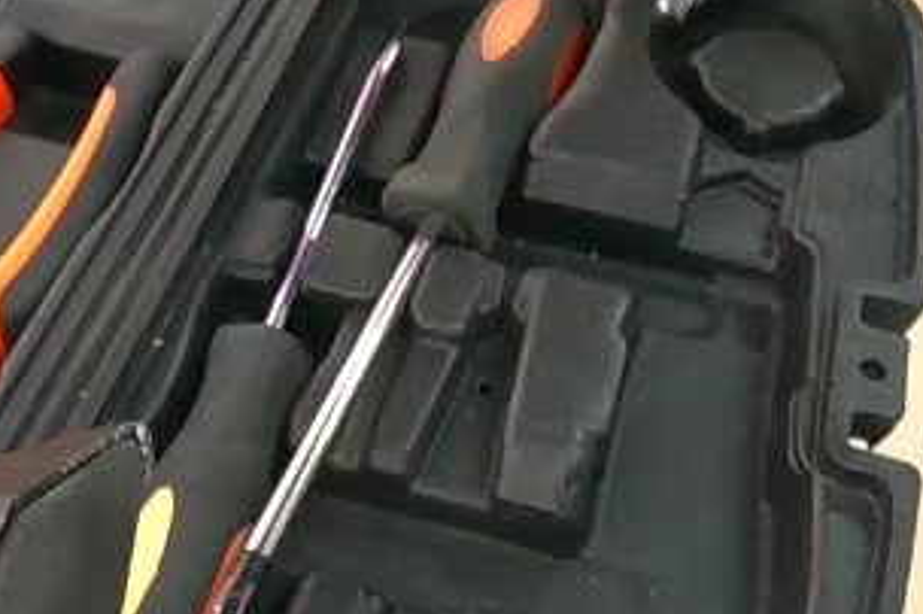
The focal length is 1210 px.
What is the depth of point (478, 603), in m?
0.22
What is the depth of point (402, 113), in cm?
27.1
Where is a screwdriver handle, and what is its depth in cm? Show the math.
Pixel: (520, 53)
Edge pixels: (450, 80), (537, 123)
Apparent size = √((537 - 450)² + (123 - 80)²) = 97 px
Physical size ≈ 2.1 cm
Distance = focal length × physical size / apparent size = 1210 × 2.1 / 97 = 26.2 cm
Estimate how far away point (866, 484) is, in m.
0.21
